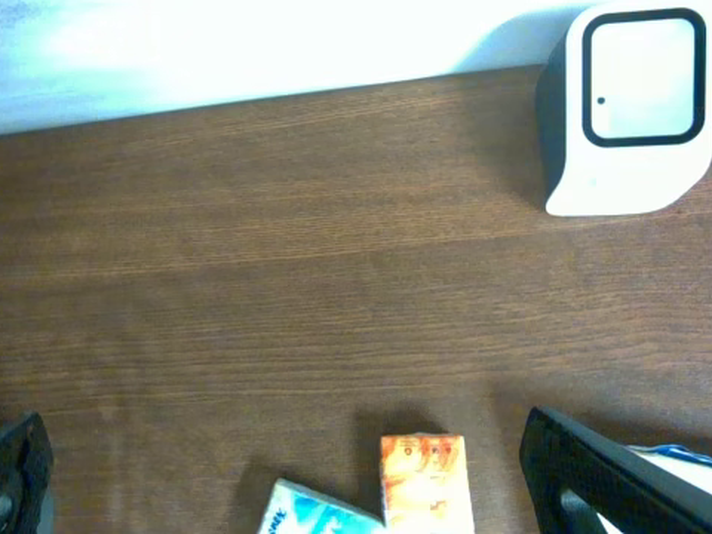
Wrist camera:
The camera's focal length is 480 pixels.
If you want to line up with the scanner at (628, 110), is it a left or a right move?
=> right
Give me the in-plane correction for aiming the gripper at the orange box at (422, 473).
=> right: 84 mm / down: 179 mm
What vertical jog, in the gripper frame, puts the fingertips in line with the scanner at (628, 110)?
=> up: 28 mm
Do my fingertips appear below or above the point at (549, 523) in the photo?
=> above
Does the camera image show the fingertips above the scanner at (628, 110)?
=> no
